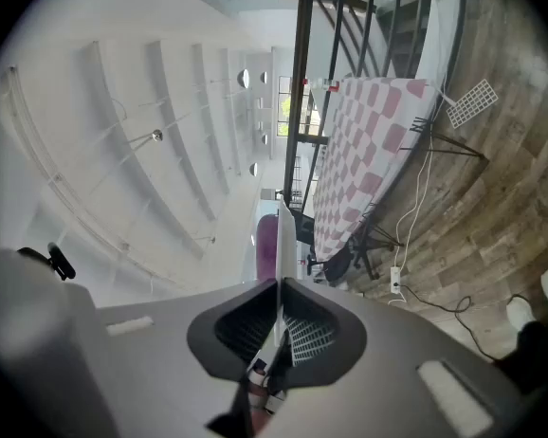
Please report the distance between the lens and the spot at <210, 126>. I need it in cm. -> Approx. 392.2 cm
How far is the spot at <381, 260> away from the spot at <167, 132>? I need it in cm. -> Approx. 471.2 cm
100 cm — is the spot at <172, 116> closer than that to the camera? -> Nope
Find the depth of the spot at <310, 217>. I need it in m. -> Approx. 1.484 m
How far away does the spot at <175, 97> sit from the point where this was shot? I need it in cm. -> Approx. 239.8 cm
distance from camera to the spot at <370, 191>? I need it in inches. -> Approx. 19.1 in
